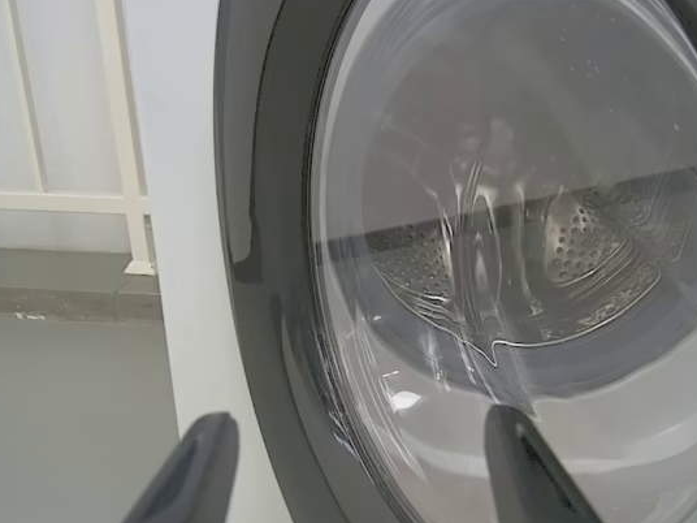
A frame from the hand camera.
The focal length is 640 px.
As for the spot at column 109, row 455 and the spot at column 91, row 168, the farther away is the spot at column 91, row 168.
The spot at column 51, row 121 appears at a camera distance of 125 cm.
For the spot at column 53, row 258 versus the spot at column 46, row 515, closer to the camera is the spot at column 46, row 515.
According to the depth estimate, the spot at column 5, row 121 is 126 cm from the camera.
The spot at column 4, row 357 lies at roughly 116 cm from the camera.
